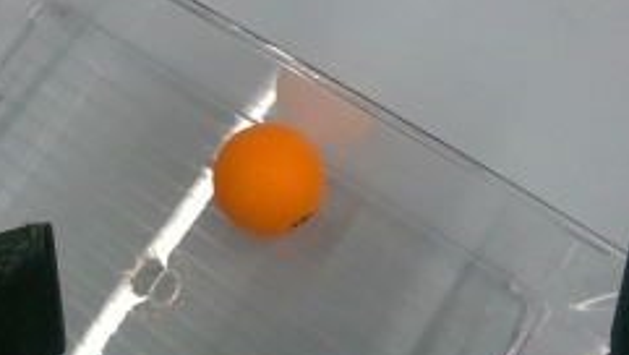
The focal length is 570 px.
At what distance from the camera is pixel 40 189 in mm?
242

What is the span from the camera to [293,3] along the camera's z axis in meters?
0.257

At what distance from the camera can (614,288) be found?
217 millimetres

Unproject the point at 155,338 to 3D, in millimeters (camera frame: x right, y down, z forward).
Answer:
(-64, 64, 222)

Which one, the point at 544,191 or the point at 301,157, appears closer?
the point at 301,157

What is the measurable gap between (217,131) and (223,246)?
0.050 metres

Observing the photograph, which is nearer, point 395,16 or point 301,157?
point 301,157

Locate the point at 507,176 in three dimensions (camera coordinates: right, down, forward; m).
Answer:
(0.076, 0.000, 0.228)

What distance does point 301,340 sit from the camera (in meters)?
0.217

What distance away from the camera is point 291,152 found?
0.193m

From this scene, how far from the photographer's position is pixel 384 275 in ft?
0.728

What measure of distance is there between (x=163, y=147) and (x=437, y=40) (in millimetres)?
125

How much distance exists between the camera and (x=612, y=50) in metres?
0.240

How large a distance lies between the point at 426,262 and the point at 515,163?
5.3cm

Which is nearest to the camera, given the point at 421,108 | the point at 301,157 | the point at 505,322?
the point at 301,157

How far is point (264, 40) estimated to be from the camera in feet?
0.830

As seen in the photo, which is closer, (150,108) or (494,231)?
(494,231)

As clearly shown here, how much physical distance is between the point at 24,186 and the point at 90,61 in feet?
0.208

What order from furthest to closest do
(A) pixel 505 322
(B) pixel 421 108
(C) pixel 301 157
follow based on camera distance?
(B) pixel 421 108 > (A) pixel 505 322 > (C) pixel 301 157

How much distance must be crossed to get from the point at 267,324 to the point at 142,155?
0.090 metres

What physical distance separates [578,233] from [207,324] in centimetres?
14.8

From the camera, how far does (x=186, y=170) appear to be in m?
0.238

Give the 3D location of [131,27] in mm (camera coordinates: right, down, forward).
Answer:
(-84, -69, 260)
